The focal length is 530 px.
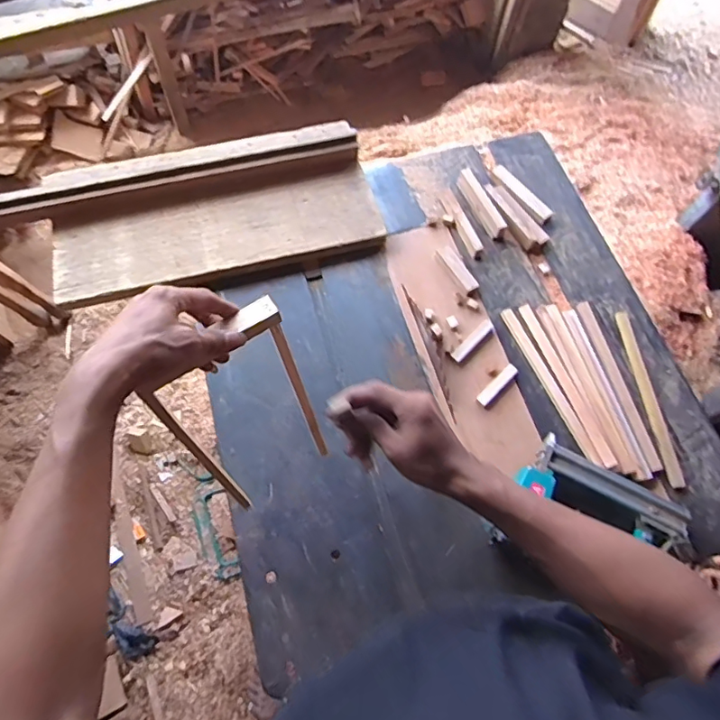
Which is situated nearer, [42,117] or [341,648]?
[341,648]

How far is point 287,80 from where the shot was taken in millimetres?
2072

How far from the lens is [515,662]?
0.390 meters

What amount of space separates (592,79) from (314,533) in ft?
7.243

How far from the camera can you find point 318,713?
1.448ft

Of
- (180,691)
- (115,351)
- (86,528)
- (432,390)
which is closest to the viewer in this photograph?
(86,528)

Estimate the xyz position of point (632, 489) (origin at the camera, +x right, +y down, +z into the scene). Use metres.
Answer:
(0.371, 0.176, 0.726)

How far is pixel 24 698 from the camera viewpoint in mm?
275

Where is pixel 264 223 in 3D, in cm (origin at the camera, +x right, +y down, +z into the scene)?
(-16.2, -23.2, 90.5)

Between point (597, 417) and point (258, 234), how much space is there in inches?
23.99

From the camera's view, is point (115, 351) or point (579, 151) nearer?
point (115, 351)

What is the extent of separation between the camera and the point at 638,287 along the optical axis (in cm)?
145.1

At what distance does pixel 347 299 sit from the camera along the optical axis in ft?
2.874

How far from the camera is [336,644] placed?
668mm

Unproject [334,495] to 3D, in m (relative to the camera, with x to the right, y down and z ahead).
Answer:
(-0.036, 0.190, 0.744)

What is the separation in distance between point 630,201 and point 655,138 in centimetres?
46.7

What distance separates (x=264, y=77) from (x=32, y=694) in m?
2.120

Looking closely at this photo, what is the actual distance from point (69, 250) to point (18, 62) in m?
1.416

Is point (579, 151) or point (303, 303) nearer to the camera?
point (303, 303)

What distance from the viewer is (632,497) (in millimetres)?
722

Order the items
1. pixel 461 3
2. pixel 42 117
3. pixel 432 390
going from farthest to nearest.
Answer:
pixel 461 3, pixel 42 117, pixel 432 390

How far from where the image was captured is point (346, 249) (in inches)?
35.15

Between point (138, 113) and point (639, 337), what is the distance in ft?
6.225
